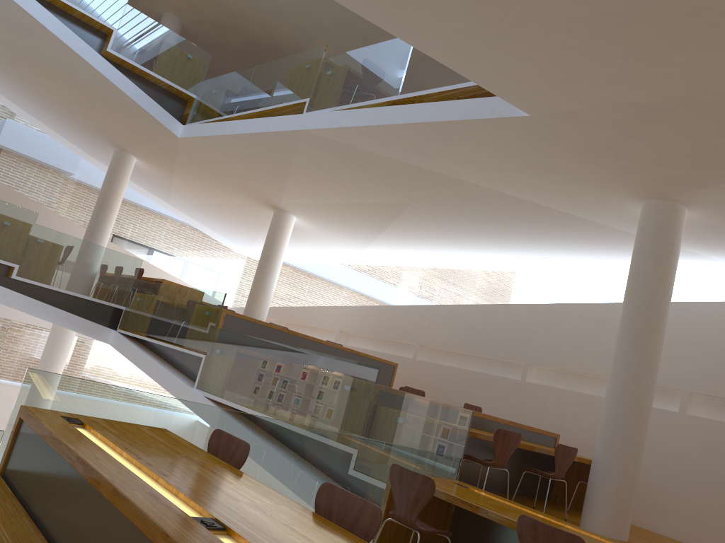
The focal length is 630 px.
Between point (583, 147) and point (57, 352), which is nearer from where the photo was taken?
point (583, 147)

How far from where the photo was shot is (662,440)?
735 centimetres

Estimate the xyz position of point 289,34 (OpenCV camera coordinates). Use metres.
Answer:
(-1.39, -4.49, 11.90)

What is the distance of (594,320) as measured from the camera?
8.45m

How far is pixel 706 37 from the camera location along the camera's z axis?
12.1 ft

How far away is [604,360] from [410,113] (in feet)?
13.8

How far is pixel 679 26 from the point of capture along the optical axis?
3.67m

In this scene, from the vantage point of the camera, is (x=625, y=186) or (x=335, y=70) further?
(x=335, y=70)

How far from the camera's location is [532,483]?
730 cm

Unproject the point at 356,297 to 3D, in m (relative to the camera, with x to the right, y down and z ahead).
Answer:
(-0.12, 0.51, 12.47)

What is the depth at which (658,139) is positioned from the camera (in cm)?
511

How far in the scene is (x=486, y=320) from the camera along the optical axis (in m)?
9.78

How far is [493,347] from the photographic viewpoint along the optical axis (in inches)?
375

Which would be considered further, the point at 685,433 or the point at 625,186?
the point at 685,433

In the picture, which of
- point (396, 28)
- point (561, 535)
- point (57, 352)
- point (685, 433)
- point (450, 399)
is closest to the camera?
point (561, 535)

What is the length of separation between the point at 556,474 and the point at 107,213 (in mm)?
9431

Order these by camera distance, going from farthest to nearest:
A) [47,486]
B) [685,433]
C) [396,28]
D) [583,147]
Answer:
[685,433] > [583,147] > [396,28] > [47,486]

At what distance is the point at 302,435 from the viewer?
4.03 meters

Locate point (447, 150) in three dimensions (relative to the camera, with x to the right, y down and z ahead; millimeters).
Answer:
(925, -1316, 6805)

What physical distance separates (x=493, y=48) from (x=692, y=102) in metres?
1.46

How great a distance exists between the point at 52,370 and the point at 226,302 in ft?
16.9

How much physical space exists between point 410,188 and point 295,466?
511 centimetres

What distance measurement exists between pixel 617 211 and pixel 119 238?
10971mm
